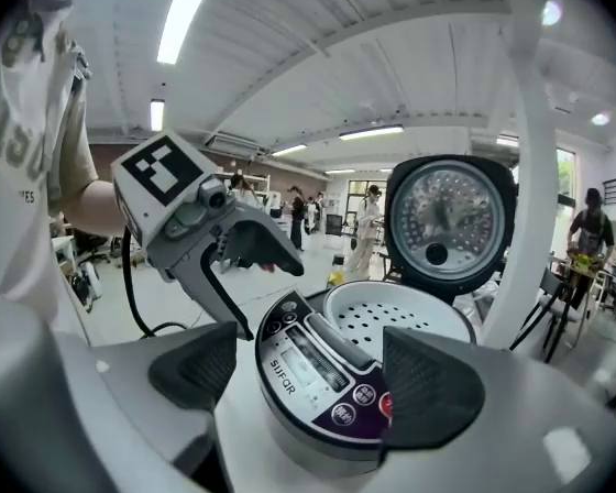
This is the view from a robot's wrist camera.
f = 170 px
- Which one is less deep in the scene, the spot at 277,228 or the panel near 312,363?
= panel near 312,363
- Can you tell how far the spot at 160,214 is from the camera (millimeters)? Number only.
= 96
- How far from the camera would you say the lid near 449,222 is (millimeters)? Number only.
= 261
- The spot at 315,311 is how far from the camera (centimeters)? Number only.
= 17.9
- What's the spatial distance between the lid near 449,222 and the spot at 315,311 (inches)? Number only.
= 12.0
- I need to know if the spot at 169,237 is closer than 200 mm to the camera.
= Yes.
